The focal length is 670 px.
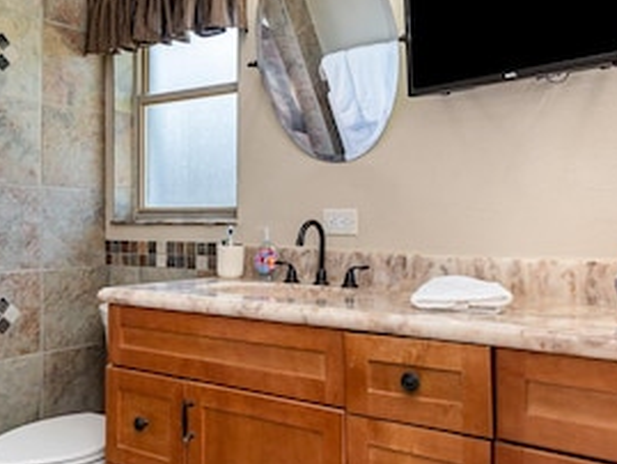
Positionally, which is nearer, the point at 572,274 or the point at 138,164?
the point at 572,274

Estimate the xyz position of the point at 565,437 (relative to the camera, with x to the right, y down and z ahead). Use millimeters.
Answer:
(479, 384, 1296)

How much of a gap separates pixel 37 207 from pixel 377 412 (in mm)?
1796

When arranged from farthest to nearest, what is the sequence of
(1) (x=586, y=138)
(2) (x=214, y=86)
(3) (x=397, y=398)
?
1. (2) (x=214, y=86)
2. (1) (x=586, y=138)
3. (3) (x=397, y=398)

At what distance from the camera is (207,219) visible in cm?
264

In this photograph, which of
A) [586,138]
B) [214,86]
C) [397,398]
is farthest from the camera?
[214,86]

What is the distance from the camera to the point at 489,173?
1954mm

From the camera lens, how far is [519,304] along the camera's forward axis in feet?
5.87

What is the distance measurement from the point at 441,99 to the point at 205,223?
106 cm

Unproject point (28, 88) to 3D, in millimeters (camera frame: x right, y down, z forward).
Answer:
(-1140, -584, 2671)

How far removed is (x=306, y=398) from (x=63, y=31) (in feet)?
6.55

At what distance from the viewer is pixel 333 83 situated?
89.4 inches

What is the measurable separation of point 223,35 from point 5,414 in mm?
1720

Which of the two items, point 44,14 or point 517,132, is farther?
point 44,14

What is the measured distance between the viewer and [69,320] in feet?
9.32

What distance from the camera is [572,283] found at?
1.81m

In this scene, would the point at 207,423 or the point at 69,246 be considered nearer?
the point at 207,423

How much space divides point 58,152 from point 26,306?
65 centimetres

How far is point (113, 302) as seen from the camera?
204 centimetres

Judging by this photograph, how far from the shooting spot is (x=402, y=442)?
149cm

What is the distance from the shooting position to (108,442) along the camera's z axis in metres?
2.07

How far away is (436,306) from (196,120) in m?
1.52

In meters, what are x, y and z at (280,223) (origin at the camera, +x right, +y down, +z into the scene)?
(-0.10, -0.03, 2.41)
